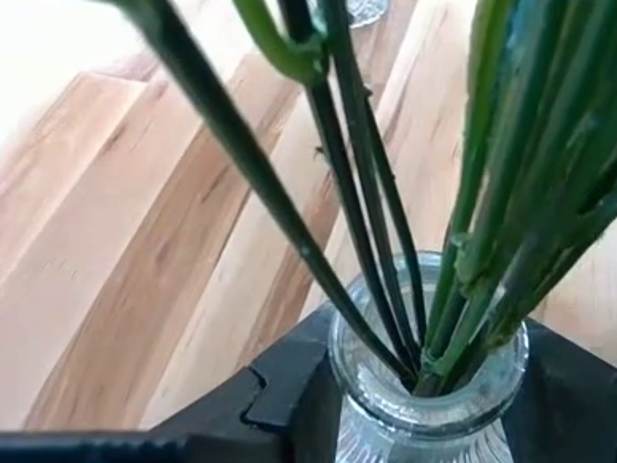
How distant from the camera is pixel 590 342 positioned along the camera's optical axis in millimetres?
173

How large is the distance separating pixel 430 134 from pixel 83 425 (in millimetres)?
179

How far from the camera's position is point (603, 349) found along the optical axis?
0.562 feet

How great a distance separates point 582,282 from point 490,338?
132mm

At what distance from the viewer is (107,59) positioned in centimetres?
28.5

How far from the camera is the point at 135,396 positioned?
191mm

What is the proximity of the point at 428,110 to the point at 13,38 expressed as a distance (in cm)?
22.9

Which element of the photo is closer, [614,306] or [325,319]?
[325,319]

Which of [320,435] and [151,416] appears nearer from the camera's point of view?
[320,435]

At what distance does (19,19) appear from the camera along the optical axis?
1.021 feet

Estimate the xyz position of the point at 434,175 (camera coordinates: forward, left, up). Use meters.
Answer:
(0.219, -0.055, 0.024)

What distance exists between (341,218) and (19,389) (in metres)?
0.135

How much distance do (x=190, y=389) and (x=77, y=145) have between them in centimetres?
13.4

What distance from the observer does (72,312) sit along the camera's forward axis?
213 mm

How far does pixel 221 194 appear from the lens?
0.230m

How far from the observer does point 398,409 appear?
0.089m

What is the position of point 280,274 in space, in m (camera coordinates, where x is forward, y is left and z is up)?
(0.207, 0.010, -0.017)

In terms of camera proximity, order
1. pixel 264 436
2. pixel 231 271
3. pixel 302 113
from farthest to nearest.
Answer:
pixel 302 113 > pixel 231 271 > pixel 264 436

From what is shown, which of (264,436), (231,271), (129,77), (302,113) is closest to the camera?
(264,436)

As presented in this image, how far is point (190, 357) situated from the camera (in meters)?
0.196

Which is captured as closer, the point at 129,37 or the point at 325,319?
the point at 325,319

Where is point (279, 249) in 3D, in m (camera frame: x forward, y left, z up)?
(0.213, 0.011, -0.007)
